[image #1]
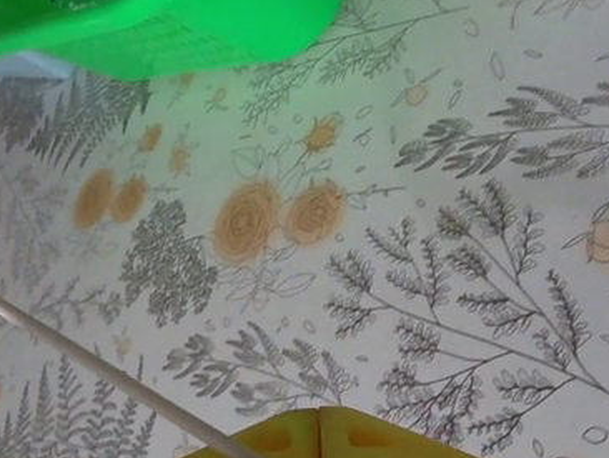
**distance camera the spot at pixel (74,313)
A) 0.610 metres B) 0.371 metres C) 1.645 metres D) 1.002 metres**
B

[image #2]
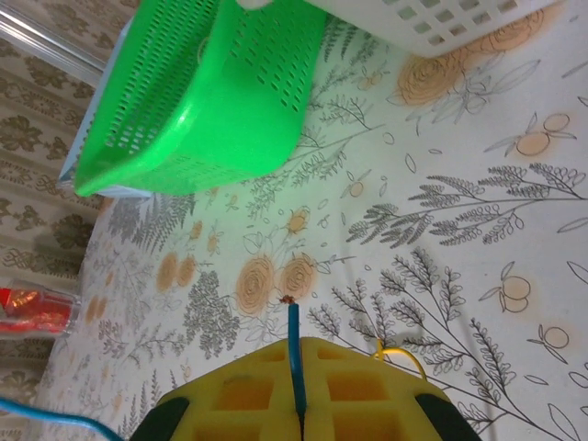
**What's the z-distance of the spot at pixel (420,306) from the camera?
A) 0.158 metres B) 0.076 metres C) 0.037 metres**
A

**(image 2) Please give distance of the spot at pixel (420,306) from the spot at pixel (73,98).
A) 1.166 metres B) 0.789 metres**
B

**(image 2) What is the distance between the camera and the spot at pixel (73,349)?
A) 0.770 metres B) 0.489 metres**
B

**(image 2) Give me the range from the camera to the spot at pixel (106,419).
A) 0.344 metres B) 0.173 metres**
A

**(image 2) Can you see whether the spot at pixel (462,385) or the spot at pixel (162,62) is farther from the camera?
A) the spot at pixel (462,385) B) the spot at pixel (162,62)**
B

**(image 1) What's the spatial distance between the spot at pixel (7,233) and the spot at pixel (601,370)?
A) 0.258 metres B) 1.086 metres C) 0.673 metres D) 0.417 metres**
D

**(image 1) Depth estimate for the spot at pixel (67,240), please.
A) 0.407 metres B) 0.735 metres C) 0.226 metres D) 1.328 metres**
A

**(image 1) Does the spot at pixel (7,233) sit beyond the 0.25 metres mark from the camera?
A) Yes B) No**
A

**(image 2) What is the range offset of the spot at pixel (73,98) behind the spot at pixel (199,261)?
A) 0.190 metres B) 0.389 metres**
B

